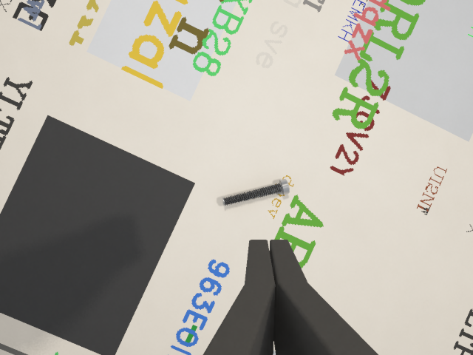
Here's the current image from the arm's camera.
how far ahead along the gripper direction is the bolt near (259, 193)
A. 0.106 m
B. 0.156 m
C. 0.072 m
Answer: A
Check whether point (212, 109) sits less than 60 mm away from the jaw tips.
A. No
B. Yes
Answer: A
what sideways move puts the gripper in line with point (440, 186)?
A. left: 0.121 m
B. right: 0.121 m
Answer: B
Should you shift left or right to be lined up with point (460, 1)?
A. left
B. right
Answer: B
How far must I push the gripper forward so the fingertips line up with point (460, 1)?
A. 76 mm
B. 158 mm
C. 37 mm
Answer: B
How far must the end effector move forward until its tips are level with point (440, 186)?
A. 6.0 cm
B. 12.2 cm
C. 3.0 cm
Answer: B
